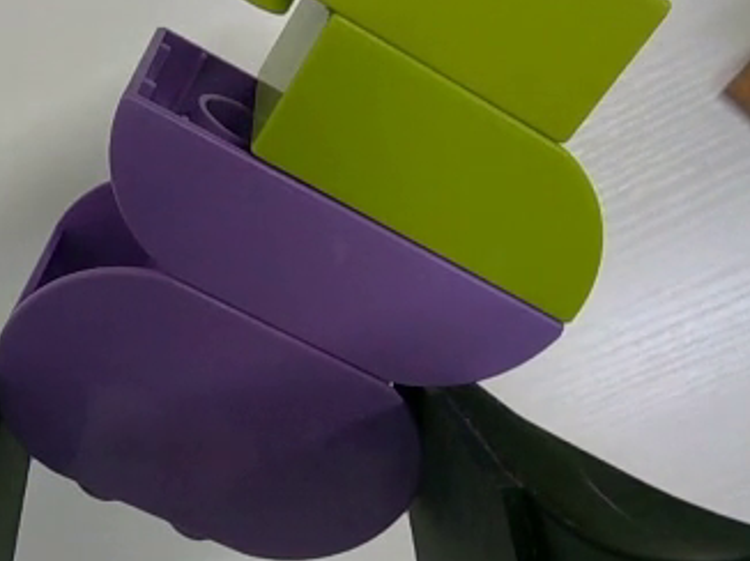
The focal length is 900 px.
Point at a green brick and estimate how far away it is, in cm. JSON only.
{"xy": [364, 123], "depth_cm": 10.4}
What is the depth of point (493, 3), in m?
0.10
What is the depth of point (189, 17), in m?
0.27
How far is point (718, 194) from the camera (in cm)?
27.6
